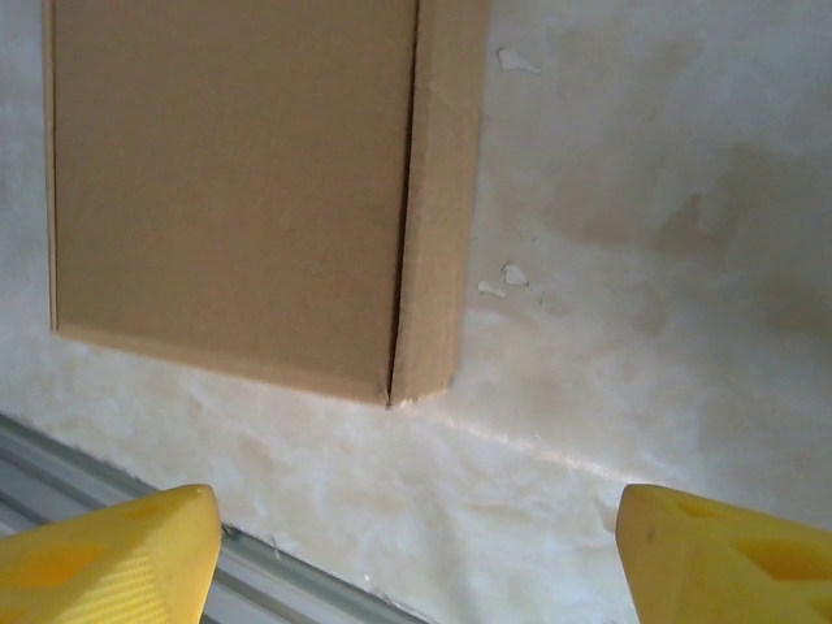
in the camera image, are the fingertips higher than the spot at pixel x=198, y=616 Yes.
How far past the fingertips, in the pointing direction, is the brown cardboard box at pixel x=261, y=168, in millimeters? 86 millimeters ahead.
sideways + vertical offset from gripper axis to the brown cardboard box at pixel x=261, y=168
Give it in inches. It's 1.8 inches left and 1.8 inches up.
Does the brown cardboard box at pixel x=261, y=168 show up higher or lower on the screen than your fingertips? In the picture, the brown cardboard box at pixel x=261, y=168 appears higher than the fingertips.
